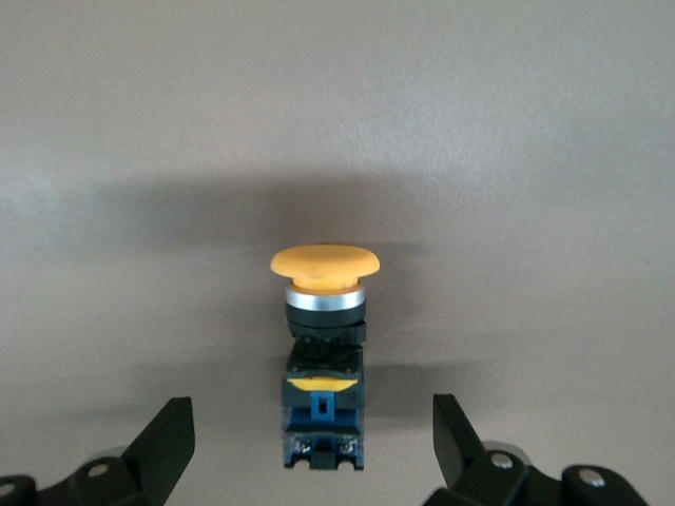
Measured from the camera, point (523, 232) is 163 millimeters away.
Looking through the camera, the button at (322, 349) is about 149 millimeters away.
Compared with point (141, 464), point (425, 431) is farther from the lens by 67 millimeters.
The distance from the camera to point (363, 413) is 179 millimeters.
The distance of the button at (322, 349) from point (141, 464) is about 65 millimeters.
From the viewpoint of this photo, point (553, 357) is 172 millimeters away.
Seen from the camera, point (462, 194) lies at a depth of 161 millimeters.
